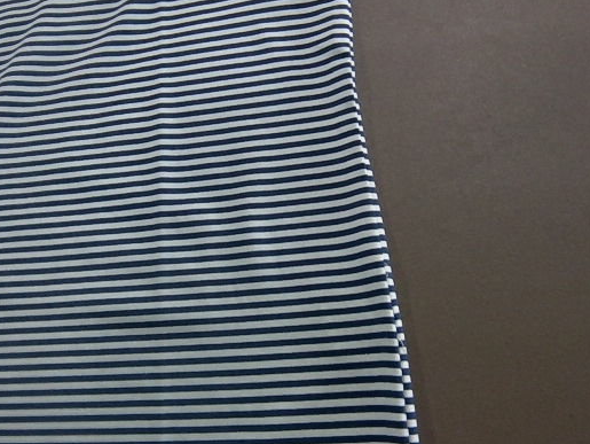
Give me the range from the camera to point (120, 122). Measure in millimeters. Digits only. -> 311
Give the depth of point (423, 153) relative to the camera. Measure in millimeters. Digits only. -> 271
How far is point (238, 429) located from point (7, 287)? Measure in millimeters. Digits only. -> 150
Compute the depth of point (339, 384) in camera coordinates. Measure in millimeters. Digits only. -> 243
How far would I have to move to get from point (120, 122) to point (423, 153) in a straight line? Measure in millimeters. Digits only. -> 172
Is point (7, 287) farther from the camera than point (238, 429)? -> yes
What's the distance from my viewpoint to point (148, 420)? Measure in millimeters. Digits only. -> 255
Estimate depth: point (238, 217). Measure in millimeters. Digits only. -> 275
